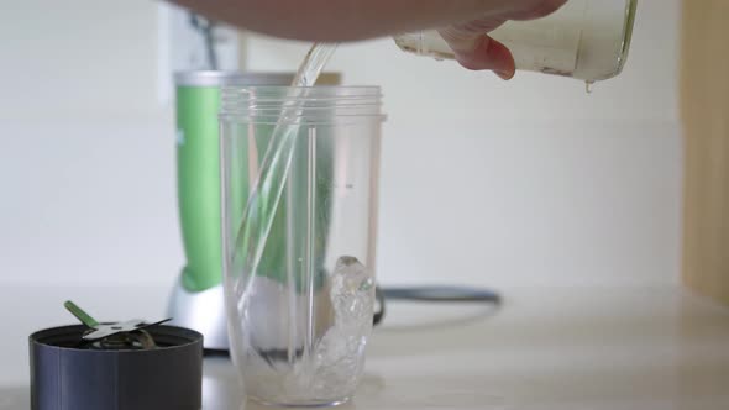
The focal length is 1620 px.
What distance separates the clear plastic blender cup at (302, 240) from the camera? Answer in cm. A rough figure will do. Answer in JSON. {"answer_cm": 91}
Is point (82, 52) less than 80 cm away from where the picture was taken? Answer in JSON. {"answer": false}
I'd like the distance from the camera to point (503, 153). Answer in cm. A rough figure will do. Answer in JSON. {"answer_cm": 131}
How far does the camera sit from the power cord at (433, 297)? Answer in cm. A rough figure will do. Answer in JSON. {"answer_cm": 128}
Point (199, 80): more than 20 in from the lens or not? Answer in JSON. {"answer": true}
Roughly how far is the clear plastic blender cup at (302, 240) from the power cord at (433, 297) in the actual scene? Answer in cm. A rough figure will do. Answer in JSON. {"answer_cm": 38}
